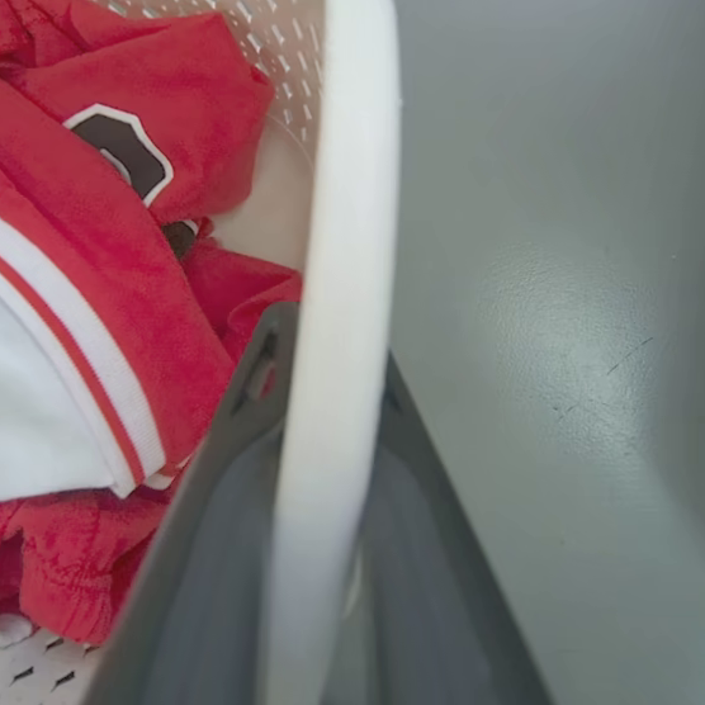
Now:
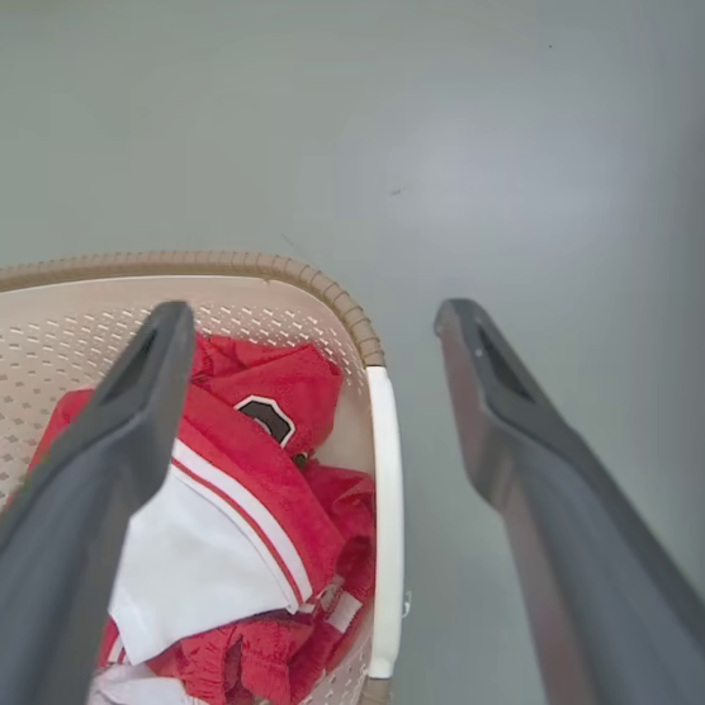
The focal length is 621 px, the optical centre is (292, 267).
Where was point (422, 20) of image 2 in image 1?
out of view
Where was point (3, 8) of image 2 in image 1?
out of view
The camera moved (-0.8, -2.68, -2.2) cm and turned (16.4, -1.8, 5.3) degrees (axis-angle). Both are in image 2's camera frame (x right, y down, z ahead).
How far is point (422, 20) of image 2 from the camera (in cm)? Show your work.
Match in image 1: out of view, so can't triangulate
Depth ≈ 46.8 cm
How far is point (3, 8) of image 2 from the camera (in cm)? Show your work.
Match in image 1: out of view, so can't triangulate
Depth ≈ 60.8 cm
